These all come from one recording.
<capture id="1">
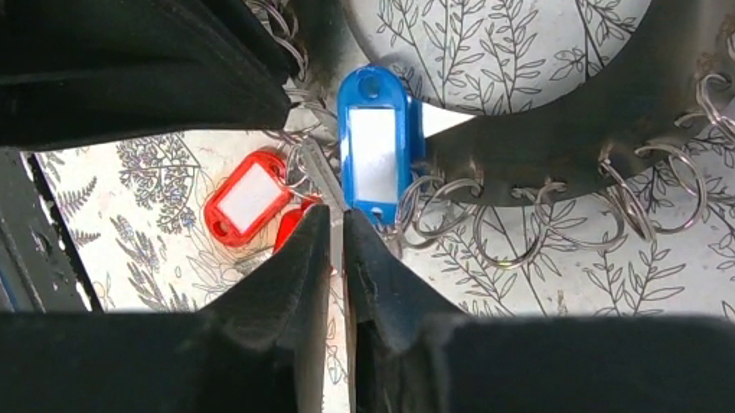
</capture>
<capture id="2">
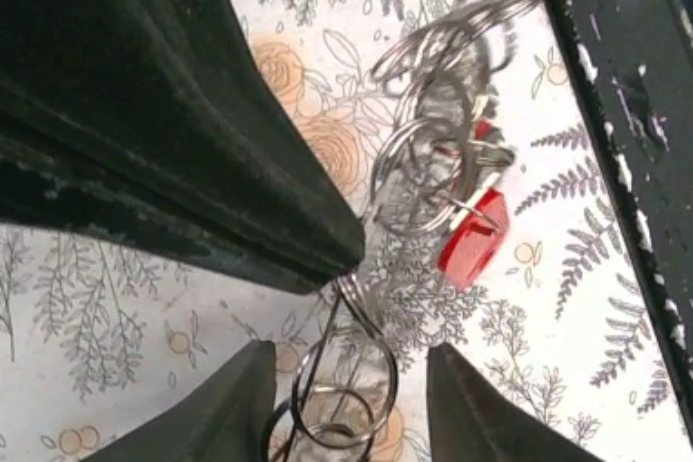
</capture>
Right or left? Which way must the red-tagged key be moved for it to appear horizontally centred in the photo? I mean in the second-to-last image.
right
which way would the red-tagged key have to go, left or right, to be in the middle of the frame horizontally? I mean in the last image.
left
